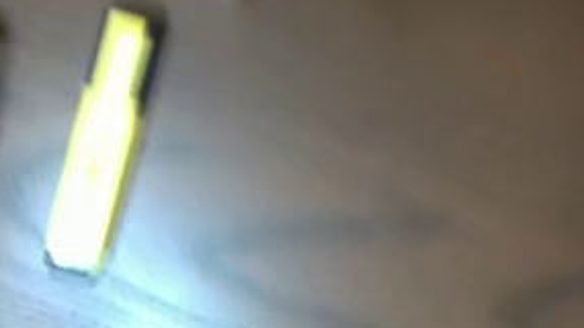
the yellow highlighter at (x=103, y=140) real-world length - 11.2 centimeters.
